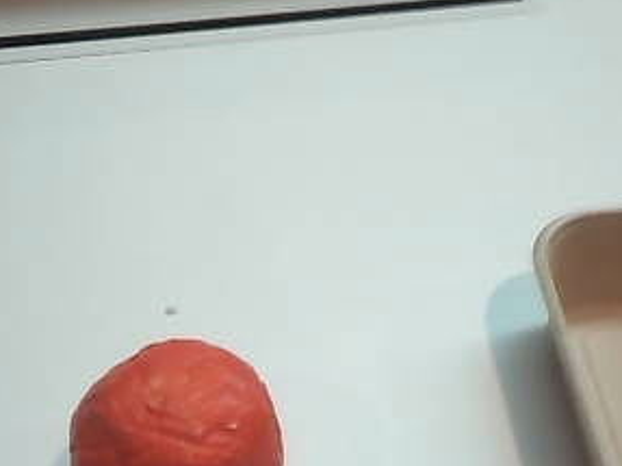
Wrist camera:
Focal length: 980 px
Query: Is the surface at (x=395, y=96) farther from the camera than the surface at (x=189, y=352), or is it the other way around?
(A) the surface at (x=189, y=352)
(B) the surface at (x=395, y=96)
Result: (B)
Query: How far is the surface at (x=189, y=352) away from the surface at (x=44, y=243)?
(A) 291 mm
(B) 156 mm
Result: (B)
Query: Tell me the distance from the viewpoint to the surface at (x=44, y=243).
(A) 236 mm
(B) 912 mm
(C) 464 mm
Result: (C)
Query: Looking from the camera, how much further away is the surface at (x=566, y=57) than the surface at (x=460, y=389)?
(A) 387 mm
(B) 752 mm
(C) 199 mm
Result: (C)
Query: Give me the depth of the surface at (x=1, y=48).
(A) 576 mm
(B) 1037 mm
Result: (A)
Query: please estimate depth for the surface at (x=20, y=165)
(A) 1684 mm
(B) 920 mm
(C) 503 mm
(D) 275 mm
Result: (C)
